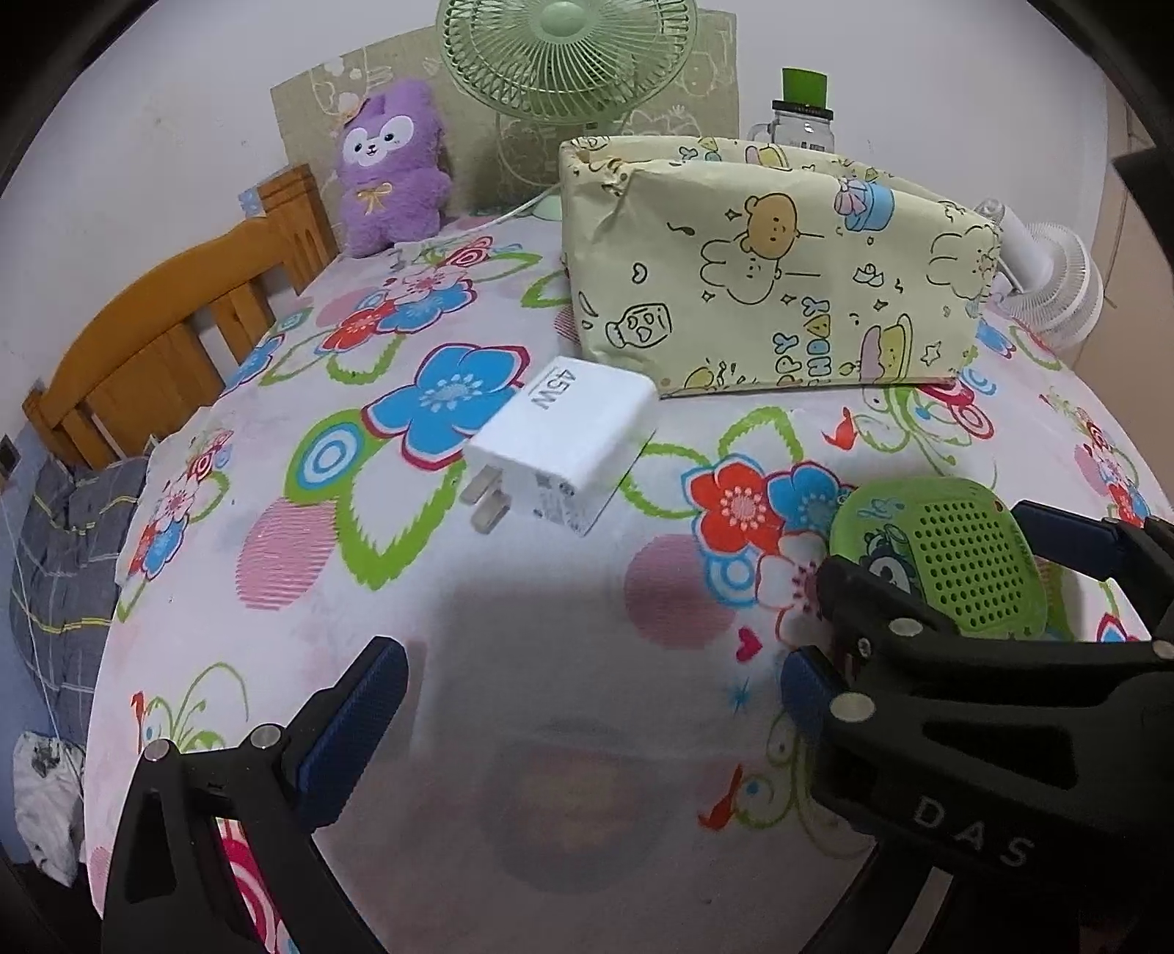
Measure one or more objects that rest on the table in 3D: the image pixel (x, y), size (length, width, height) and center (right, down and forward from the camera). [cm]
white power adapter: [558, 451], [6.5, 4.8, 2.6], [-0.9, -1.0, 15.6] cm

